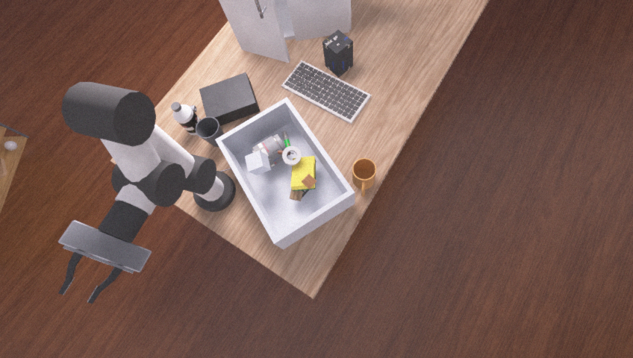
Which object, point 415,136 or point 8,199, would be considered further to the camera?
point 8,199

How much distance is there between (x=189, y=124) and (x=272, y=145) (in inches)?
12.37

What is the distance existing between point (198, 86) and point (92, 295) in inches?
32.72

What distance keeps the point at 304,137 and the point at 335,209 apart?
0.962ft

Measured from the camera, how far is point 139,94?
0.580 meters

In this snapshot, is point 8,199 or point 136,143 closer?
point 136,143

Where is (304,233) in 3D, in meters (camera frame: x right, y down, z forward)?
(-0.036, 0.160, 0.940)

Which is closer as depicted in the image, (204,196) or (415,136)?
(204,196)

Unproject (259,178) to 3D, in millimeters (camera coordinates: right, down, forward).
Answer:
(-189, -1, 1051)

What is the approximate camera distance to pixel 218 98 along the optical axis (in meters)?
1.113

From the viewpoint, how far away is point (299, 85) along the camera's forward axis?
114.1 centimetres

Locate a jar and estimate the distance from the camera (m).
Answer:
[271,149], 0.990 m

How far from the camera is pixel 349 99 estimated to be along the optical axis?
43.23 inches

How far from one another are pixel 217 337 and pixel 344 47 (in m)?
1.440

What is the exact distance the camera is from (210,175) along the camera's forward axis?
0.887 metres

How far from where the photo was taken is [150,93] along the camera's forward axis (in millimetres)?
2124

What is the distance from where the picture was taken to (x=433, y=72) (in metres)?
1.116

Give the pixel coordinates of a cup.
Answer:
[208,130]

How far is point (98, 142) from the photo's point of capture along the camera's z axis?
2.038 metres

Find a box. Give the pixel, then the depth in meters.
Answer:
(338,53), 1.042 meters
